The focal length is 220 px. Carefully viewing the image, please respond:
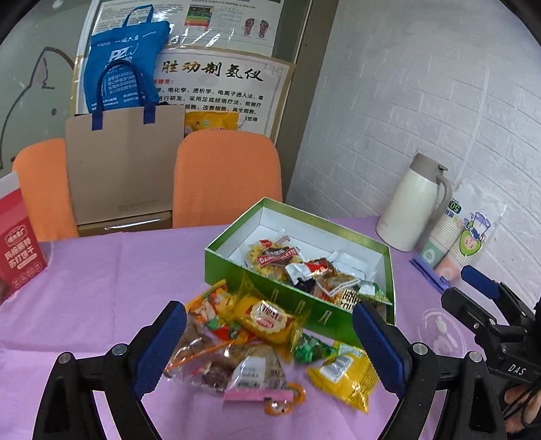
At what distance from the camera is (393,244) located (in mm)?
533

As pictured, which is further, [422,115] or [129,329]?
[422,115]

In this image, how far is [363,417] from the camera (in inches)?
6.88

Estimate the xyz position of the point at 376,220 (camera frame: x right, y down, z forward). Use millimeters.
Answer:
(337, -2, 652)

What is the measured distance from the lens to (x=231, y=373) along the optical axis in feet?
0.57

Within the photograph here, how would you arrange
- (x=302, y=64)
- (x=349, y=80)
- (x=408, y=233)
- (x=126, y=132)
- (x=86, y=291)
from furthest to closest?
(x=302, y=64) > (x=349, y=80) > (x=126, y=132) > (x=408, y=233) > (x=86, y=291)

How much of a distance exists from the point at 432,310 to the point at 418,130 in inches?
19.99

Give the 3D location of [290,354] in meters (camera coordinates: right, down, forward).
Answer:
(0.025, 0.163, 0.235)

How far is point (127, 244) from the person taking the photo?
0.35 meters

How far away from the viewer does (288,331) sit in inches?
9.08

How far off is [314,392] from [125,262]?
0.35 m

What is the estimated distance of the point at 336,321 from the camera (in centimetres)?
25.8

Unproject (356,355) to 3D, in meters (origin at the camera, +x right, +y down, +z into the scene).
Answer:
(0.109, 0.167, 0.227)

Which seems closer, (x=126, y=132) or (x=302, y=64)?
(x=126, y=132)

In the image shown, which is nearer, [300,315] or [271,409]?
[271,409]

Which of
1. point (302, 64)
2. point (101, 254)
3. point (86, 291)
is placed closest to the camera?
point (86, 291)

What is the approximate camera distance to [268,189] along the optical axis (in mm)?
757

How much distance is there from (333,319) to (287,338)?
0.07 metres

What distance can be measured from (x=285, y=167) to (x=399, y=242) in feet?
2.53

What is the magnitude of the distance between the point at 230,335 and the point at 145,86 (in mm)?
773

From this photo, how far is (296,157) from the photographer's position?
45.15 inches

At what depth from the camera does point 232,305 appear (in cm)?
24.9

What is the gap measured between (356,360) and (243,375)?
0.14m
